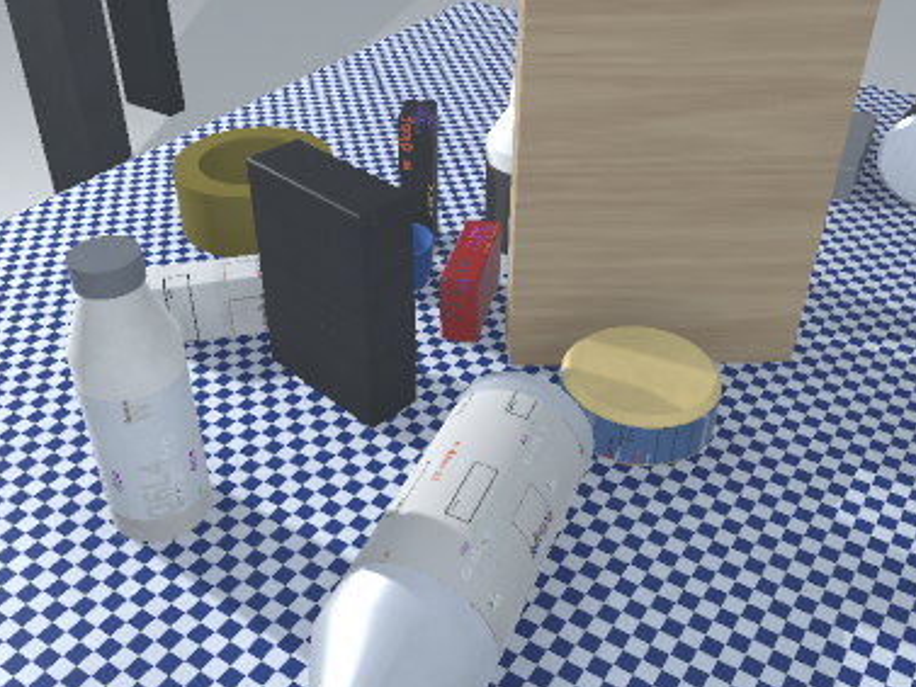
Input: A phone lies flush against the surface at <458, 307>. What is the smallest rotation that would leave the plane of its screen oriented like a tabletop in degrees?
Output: 90°
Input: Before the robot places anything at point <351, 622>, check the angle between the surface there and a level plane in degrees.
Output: 36°
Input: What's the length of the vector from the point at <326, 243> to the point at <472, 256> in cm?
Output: 13.0 cm
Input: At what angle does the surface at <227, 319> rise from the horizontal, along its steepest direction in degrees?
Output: 90°
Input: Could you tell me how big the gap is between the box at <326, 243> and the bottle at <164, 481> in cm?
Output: 8.6 cm
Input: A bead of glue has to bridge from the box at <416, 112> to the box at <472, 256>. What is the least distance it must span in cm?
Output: 4.1 cm
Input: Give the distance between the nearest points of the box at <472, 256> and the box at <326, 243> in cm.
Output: 5.1 cm
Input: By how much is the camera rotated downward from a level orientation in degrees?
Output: 37°
